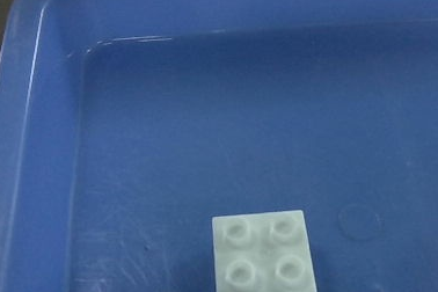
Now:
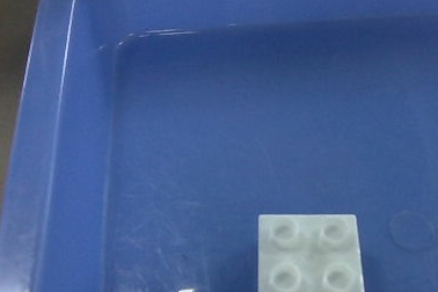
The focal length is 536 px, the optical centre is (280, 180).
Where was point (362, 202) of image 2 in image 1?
[313, 196]
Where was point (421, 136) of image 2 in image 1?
[371, 135]
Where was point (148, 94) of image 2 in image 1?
[115, 98]
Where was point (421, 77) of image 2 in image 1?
[373, 80]
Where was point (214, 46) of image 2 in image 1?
[179, 53]
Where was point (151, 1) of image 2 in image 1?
[117, 11]
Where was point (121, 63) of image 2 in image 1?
[89, 69]
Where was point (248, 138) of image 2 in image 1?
[209, 138]
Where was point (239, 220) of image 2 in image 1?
[198, 215]
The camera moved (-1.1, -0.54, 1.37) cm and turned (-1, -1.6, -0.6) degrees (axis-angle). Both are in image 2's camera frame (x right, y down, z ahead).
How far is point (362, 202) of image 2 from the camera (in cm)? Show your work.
In image 1: (313, 196)
Lens distortion: small
Without the rotation = (313, 196) rotated by (1, 1.6, 0.6) degrees = (328, 187)
Shift in x = 328 - 362 = -34 px
Pixels from centre = 328 - 280 = 48 px
Depth = (focal length × move right - pixels from centre × move ahead) / shift = (536 × (-1.1) - 48 × 1.37) / (-34) = (-589.6 - 65.76) / (-34) = -655.36 / (-34) = 19.3 cm
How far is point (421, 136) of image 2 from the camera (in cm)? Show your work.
In image 1: (371, 135)
Lens distortion: small
Without the rotation = (371, 135) rotated by (1, 1.6, 0.6) degrees = (387, 126)
Shift in x = 387 - 421 = -34 px
Pixels from centre = 387 - 280 = 107 px
Depth = (focal length × move right - pixels from centre × move ahead) / shift = (536 × (-1.1) - 107 × 1.37) / (-34) = (-589.6 - 146.59) / (-34) = -736.19 / (-34) = 21.7 cm
